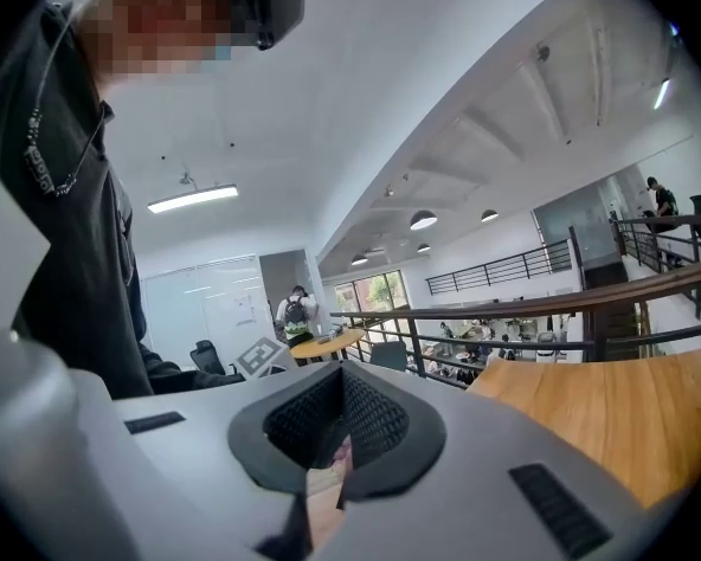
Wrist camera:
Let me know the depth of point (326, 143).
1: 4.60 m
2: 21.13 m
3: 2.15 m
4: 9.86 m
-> 3
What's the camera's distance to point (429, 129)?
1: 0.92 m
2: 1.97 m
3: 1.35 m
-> 1
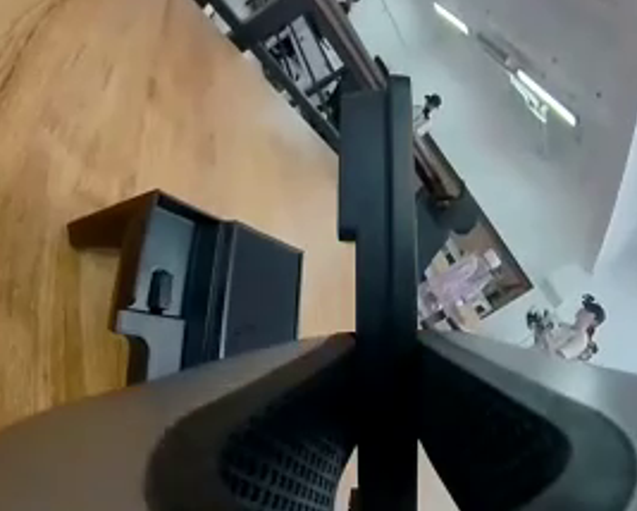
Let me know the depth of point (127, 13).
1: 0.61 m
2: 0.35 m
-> 2
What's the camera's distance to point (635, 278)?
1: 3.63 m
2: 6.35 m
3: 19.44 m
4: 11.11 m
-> 1
